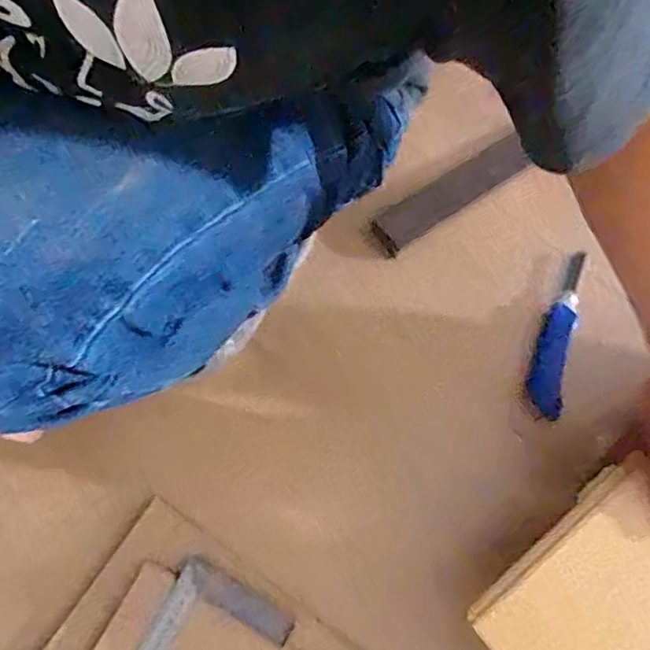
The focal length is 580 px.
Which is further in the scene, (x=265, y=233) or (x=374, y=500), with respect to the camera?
(x=374, y=500)

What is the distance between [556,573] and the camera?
56.9cm

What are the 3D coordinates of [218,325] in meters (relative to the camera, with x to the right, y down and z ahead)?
(-0.070, 0.000, 0.385)

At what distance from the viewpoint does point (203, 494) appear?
62.4 cm

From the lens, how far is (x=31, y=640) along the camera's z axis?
598mm

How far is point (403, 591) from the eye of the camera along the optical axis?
594 millimetres

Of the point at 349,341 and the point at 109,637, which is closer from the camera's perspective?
the point at 109,637

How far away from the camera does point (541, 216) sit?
692 mm

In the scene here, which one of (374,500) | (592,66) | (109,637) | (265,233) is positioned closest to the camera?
(592,66)

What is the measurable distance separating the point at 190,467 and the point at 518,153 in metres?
0.48

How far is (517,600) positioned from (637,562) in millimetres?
120

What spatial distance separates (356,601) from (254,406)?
0.758 feet

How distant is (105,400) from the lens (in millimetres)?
318

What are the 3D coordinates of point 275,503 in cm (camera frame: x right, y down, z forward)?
(-5.4, 19.3, 63.0)

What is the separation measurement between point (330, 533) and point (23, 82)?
19.76 inches

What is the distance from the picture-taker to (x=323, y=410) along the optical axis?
2.211ft

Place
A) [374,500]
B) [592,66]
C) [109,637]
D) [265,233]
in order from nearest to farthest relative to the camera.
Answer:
1. [592,66]
2. [265,233]
3. [109,637]
4. [374,500]

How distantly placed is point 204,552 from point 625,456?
41.6 cm

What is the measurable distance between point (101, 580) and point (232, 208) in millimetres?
449

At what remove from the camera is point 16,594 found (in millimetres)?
624

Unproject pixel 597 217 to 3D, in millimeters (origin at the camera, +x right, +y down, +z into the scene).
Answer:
(204, -80, 436)

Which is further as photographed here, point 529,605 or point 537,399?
point 537,399

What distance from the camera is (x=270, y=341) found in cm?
69.2
